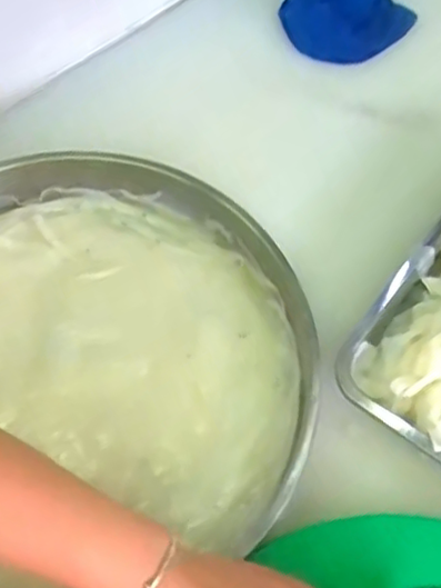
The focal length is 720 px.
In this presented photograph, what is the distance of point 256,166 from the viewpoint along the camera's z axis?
741 millimetres

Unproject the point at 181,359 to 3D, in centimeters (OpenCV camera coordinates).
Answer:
(-3.5, 5.8, 63.5)

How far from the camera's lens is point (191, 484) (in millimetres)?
593

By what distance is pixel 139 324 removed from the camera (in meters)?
0.648

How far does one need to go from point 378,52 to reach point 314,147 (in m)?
0.178

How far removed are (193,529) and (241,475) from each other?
0.059 metres

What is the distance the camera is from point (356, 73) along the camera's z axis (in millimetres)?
839

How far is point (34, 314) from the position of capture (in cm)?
65.3

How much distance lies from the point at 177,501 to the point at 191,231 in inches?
10.19

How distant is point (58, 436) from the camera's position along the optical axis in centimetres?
61.1

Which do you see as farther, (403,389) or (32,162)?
(32,162)

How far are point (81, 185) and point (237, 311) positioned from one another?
207 mm

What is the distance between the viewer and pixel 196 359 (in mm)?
637

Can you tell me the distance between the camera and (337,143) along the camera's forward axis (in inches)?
30.38

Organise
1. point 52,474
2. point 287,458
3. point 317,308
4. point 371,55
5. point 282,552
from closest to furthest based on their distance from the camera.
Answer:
point 52,474
point 282,552
point 287,458
point 317,308
point 371,55

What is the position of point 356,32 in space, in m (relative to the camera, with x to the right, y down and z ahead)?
(0.159, -0.305, 0.854)

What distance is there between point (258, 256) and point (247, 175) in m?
0.099

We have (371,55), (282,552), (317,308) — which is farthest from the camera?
(371,55)

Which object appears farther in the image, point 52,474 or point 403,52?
point 403,52

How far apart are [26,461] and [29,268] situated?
28.8 centimetres

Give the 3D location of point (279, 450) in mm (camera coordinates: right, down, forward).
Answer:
(50, 132, 599)

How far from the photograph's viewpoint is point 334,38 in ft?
2.771

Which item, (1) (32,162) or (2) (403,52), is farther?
(2) (403,52)
